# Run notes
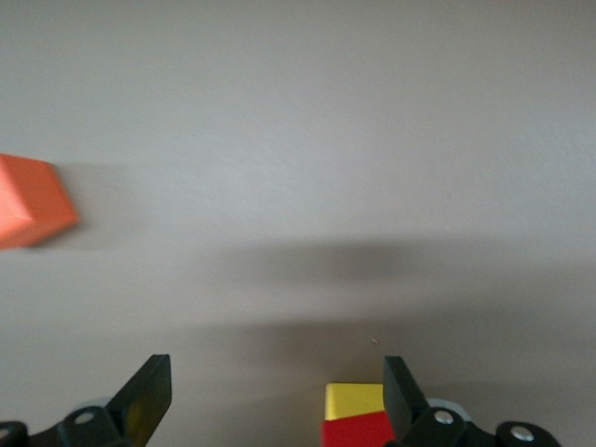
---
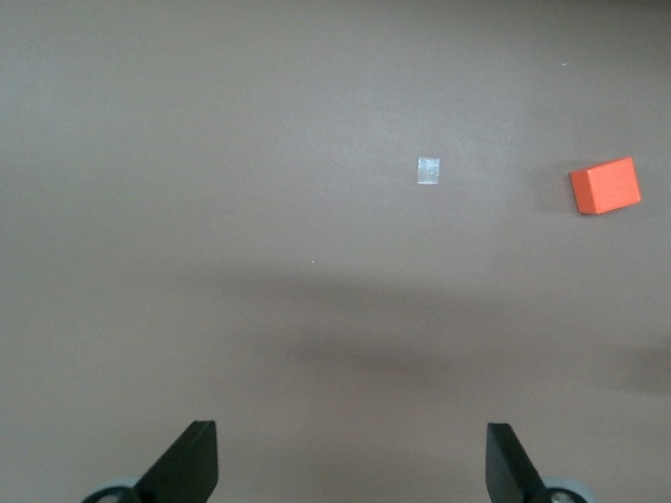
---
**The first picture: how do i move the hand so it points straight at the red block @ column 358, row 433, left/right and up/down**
Move the gripper 4.5 cm right and 6.5 cm down.

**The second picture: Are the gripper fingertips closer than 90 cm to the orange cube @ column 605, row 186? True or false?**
true

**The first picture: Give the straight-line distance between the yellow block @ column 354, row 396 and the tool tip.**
About 12.5 cm straight-line.

